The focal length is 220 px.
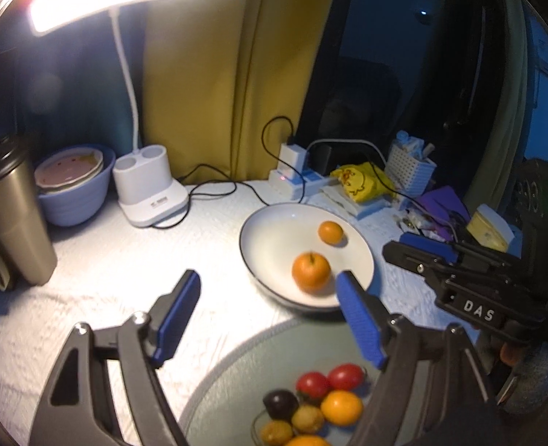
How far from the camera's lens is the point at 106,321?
0.161 metres

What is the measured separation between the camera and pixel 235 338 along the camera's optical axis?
0.634ft

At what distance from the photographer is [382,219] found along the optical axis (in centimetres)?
40.8

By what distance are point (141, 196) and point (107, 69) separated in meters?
0.193

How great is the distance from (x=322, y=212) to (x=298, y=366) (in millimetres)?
227

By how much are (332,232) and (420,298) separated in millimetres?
173

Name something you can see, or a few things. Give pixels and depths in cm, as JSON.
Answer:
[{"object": "soft red tomatoes", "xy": [332, 380], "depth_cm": 15.4}, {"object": "smaller orange", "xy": [330, 232], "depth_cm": 30.4}, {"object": "larger orange", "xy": [311, 271], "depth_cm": 23.3}, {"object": "white ceramic plate", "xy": [265, 233], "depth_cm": 30.2}, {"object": "grey-green bowl", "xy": [225, 390], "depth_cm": 14.9}]

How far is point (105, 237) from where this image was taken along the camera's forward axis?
24.0 cm

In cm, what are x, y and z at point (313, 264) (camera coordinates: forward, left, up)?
(23.5, -4.3, -4.5)

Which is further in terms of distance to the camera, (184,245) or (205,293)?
(184,245)

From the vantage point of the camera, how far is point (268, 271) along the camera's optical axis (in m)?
0.261

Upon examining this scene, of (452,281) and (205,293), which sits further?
(205,293)

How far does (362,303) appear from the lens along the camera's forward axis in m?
0.084

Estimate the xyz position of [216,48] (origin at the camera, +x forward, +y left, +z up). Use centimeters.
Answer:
(22.0, 7.4, 22.9)

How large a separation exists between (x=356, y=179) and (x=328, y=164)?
0.066 m

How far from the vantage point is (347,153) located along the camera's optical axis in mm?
433

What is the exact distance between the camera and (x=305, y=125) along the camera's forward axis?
44.5 centimetres

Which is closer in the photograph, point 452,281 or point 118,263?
point 452,281
